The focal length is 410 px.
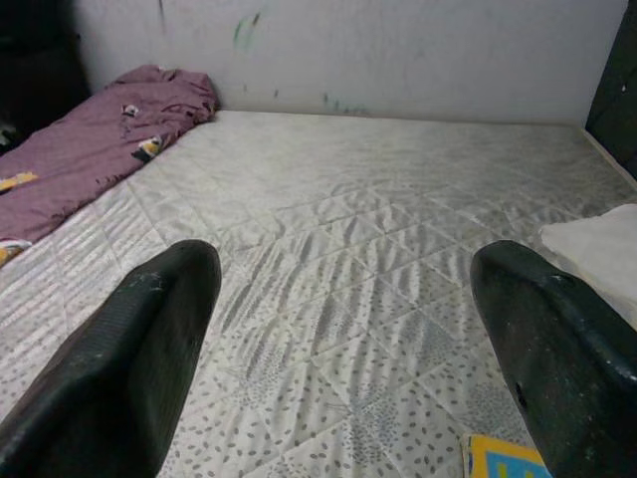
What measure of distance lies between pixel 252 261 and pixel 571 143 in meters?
0.956

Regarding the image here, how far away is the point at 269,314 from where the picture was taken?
61.1 cm

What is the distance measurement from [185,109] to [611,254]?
47.77 inches

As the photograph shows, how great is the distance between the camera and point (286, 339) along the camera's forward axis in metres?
0.570

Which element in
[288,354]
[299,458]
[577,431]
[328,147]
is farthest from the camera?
[328,147]

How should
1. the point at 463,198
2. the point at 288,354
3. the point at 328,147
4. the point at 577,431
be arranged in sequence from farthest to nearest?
the point at 328,147 > the point at 463,198 > the point at 288,354 > the point at 577,431

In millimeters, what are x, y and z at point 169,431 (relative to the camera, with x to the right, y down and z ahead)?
(-28, 36, 75)

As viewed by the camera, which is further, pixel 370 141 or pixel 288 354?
pixel 370 141

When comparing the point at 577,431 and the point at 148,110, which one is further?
the point at 148,110

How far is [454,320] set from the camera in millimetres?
594

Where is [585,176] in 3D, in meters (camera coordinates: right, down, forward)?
(0.628, -0.148, 0.952)

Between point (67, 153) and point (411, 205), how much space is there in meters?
0.938

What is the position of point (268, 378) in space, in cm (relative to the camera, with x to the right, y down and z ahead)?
(-6.8, 17.9, 51.8)

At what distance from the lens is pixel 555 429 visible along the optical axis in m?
0.068

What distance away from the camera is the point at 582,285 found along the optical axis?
0.070 m

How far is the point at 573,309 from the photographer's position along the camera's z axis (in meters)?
0.065

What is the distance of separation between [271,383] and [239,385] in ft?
0.133

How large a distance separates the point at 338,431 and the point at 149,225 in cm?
58.6

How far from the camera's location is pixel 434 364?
53.0 centimetres

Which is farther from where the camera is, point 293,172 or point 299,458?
point 293,172

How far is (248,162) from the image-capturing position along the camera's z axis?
1075mm

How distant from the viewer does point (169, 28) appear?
137.4cm

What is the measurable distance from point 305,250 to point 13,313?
480mm
